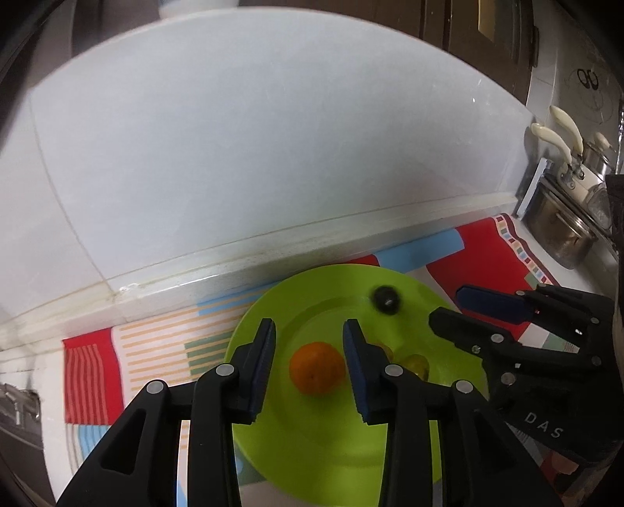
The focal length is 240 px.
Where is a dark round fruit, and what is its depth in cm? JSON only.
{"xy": [385, 298], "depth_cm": 21.8}
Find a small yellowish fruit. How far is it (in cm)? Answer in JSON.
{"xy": [417, 364], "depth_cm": 15.8}
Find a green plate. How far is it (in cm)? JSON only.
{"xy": [312, 436], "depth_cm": 14.2}
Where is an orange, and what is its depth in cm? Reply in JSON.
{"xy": [316, 368], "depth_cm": 15.0}
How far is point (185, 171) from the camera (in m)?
0.141
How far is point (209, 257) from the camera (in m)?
0.199
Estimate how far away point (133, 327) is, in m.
0.181
